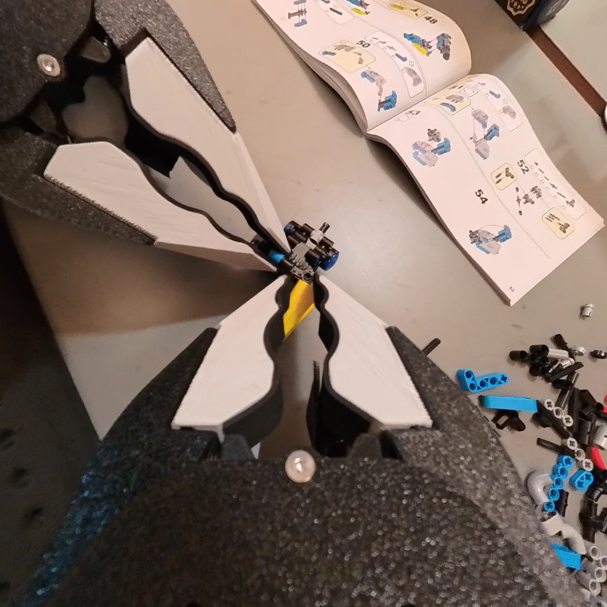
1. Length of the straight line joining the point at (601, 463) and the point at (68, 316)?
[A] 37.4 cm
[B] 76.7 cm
A
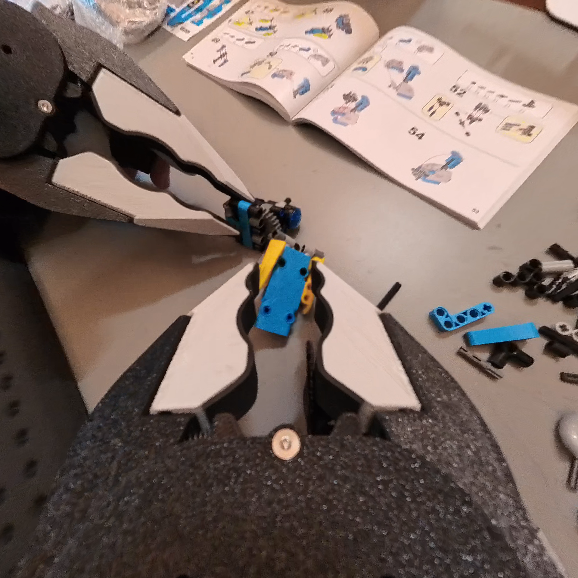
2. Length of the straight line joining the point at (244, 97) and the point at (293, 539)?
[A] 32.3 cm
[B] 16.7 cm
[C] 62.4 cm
A
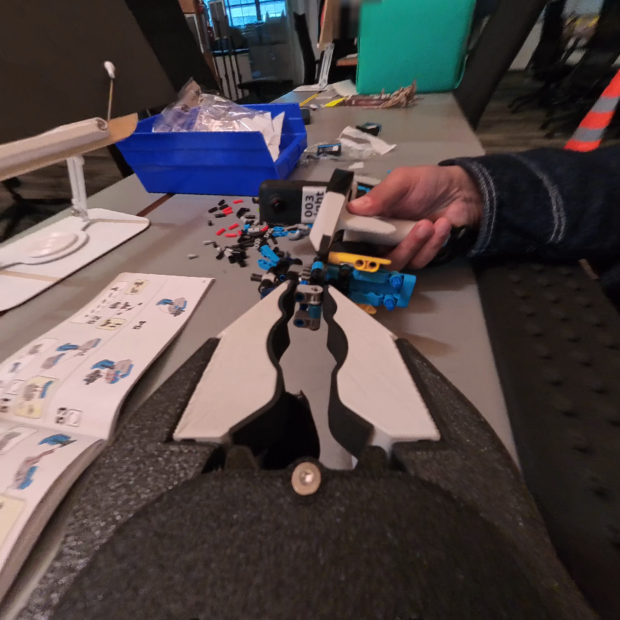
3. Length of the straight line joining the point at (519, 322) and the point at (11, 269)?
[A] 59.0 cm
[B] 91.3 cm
A
